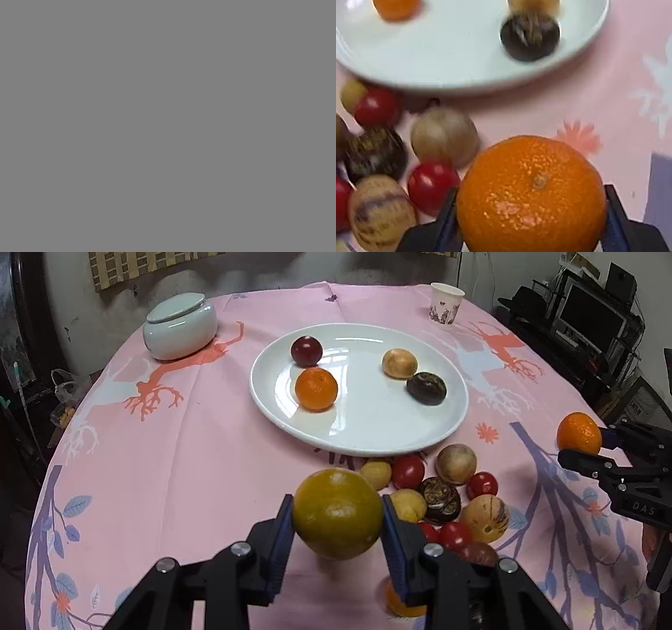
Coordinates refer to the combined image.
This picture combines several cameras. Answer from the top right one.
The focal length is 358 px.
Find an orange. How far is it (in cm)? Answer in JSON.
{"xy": [531, 207], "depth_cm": 9.5}
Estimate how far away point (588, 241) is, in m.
0.100
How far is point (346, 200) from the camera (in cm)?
17.8
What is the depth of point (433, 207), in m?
0.181
